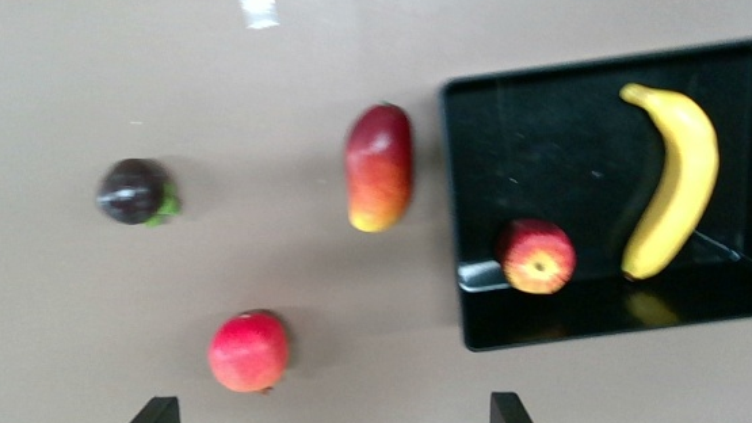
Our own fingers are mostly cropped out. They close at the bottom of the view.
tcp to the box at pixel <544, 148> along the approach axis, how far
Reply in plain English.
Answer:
The forward distance from the fingertips along the tool axis to the box is 36.3 centimeters.
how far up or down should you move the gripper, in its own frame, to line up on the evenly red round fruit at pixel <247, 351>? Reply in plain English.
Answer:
For the arm to point straight at the evenly red round fruit at pixel <247, 351>, its up/down shift in the end effector's frame is 10.9 centimeters down.
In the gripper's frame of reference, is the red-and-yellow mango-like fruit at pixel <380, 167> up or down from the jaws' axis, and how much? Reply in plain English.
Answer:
The gripper's vertical error to the red-and-yellow mango-like fruit at pixel <380, 167>, expressed in its own frame, is 7.1 centimeters up.
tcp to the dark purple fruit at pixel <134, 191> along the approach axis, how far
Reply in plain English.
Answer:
The forward distance from the fingertips along the tool axis to the dark purple fruit at pixel <134, 191> is 32.3 centimeters.
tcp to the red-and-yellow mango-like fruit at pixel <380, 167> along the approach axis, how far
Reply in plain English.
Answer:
The forward distance from the fingertips along the tool axis to the red-and-yellow mango-like fruit at pixel <380, 167> is 30.5 centimeters.
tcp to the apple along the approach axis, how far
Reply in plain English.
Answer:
The forward distance from the fingertips along the tool axis to the apple is 32.4 centimeters.
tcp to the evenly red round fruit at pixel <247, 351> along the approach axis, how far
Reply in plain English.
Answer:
The forward distance from the fingertips along the tool axis to the evenly red round fruit at pixel <247, 351> is 34.0 centimeters.
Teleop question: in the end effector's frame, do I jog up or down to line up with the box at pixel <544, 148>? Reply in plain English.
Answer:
For pointing at the box at pixel <544, 148>, the required vertical shift in the gripper frame is up.
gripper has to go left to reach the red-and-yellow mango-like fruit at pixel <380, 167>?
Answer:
No.
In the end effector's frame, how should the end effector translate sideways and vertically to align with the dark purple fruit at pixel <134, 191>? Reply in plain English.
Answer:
To line the gripper up with the dark purple fruit at pixel <134, 191> in its own frame, it should move 20.8 centimeters left and 4.9 centimeters up.
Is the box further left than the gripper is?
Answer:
No.
